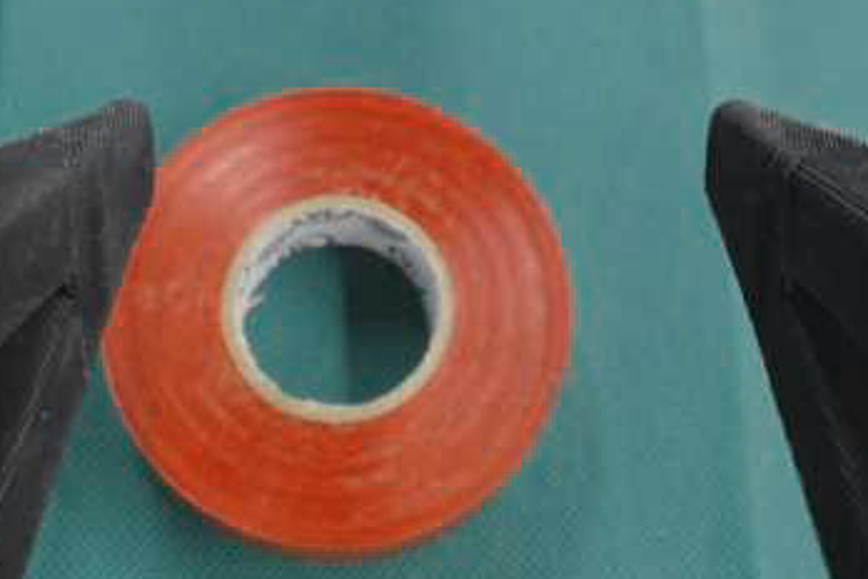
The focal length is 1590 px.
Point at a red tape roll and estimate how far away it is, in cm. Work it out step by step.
Position in the image: (293, 173)
Edge pixels: (271, 545), (418, 102)
Apparent size = √((418 − 271)² + (545 − 102)²) = 467 px
True size ≈ 7.2 cm
Depth = focal length × true size / apparent size = 1590 × 7.2 / 467 = 24.5 cm
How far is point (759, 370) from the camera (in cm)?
26.2
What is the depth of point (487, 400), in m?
0.236
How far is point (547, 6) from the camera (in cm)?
28.8
